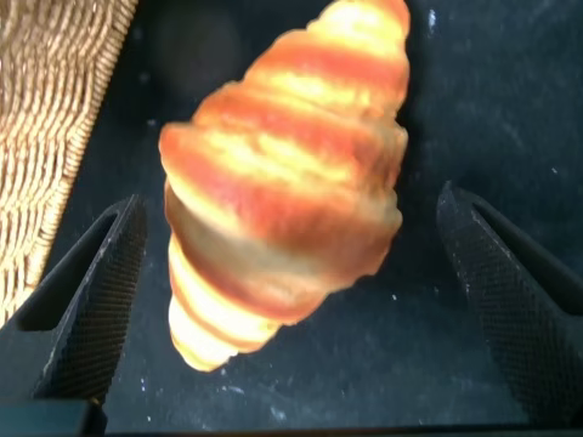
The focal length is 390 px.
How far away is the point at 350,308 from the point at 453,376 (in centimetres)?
5.2

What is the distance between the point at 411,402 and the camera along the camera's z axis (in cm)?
17.8

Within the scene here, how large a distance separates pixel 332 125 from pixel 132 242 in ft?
0.214

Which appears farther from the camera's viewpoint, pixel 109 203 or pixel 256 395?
pixel 256 395

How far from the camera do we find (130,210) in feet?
0.354

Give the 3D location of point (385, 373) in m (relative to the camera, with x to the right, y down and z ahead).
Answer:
(0.041, 0.068, 0.175)

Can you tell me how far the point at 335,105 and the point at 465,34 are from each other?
5.5 cm

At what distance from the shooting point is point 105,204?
170 millimetres

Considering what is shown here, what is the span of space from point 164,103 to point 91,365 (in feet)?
0.342

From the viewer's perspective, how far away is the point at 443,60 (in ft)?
0.439

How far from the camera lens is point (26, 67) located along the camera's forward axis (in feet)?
0.350

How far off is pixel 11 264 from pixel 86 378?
0.351ft

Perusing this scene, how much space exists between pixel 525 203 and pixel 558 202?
0.010 metres

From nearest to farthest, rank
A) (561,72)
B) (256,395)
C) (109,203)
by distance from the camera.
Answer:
(561,72), (109,203), (256,395)

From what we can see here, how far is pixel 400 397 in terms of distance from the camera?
17.8 centimetres

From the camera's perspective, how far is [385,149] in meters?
0.120

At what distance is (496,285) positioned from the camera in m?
0.093

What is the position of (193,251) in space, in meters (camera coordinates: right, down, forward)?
(-0.032, 0.011, 0.124)

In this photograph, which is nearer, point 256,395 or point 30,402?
point 30,402

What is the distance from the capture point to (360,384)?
179mm

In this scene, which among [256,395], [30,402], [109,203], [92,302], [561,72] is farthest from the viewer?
[256,395]

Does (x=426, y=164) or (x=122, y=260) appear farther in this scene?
(x=426, y=164)

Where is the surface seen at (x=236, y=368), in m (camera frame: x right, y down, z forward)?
(-0.027, 0.072, 0.187)
